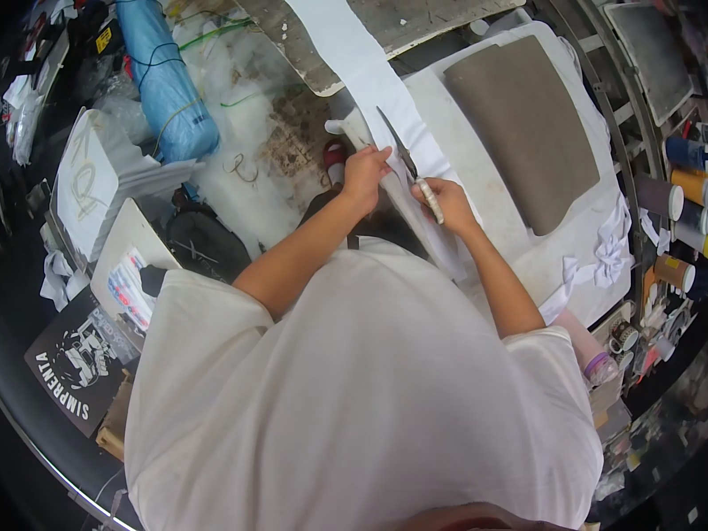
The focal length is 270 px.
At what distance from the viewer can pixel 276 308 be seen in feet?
1.14

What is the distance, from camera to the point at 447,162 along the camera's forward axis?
465mm

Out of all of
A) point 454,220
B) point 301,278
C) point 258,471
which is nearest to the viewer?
point 258,471

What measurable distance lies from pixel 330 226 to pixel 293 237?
6.0 cm

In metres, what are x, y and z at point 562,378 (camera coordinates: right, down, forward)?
(0.268, 0.150, 0.257)

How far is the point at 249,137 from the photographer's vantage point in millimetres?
1174

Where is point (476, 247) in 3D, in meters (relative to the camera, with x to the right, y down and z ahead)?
(0.197, -0.029, 0.410)

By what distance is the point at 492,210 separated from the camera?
0.51 meters

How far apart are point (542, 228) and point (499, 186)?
0.427 ft

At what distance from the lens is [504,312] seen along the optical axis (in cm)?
38.6

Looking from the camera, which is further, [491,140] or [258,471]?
[491,140]

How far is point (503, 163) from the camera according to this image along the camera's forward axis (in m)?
0.45

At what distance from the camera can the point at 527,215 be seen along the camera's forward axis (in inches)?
19.04

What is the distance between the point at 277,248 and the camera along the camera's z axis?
369 millimetres

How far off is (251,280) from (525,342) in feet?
1.26

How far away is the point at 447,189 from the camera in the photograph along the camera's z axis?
0.43 m

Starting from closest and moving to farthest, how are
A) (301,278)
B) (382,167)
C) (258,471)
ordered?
(258,471), (301,278), (382,167)

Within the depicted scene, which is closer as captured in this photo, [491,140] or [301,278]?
[301,278]

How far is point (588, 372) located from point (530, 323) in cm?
29.5

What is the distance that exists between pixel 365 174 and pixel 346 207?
5.9cm

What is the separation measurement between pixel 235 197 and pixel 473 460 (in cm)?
141.0

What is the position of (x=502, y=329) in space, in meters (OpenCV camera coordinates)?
(0.241, 0.105, 0.391)
